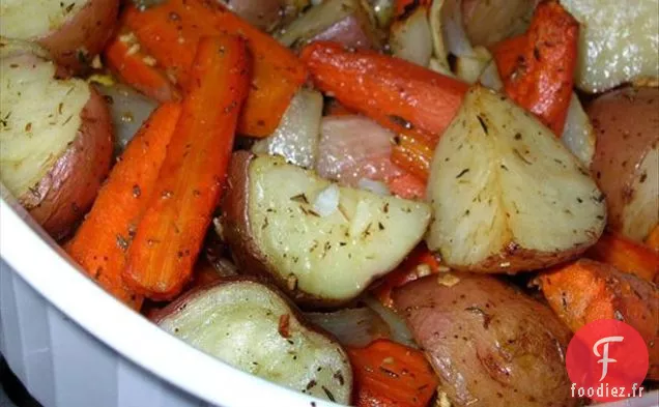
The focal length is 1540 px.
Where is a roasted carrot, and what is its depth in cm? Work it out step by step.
Pixel: (192, 172)
Endpoints: (152, 298), (233, 37)
Apparent size = √((233 − 152)² + (298 − 37)²) = 273 px
Actual size ≈ 6.9 cm
Distance from the camera = focal length × actual size ÷ apparent size = 1540 × 6.9 ÷ 273 = 38.9 cm
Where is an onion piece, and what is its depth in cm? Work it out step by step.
Pixel: (351, 325)
Endpoints: (306, 318), (389, 330)
Apparent size = √((389 − 306)² + (330 − 318)²) = 84 px
Actual size ≈ 2.1 cm
Distance from the camera = focal length × actual size ÷ apparent size = 1540 × 2.1 ÷ 84 = 38.5 cm
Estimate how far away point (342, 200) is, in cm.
39.7
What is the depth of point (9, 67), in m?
0.40
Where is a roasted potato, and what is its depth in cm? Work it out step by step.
Pixel: (315, 230)
Endpoints: (224, 205), (406, 253)
Apparent size = √((406 − 224)² + (253 − 205)²) = 188 px
Actual size ≈ 4.8 cm
Distance from the camera = focal length × actual size ÷ apparent size = 1540 × 4.8 ÷ 188 = 39.3 cm
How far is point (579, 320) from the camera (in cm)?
40.3
